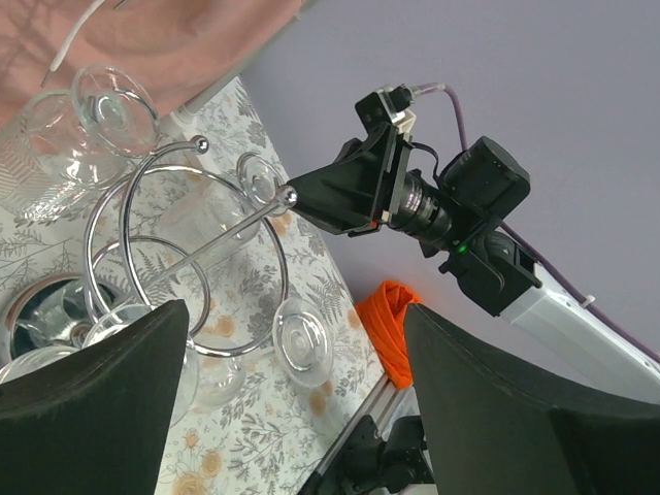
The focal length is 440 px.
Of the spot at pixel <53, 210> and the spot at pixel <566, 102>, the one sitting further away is the spot at pixel <566, 102>.
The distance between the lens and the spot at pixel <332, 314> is 821 mm.
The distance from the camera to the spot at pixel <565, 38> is 706 mm.
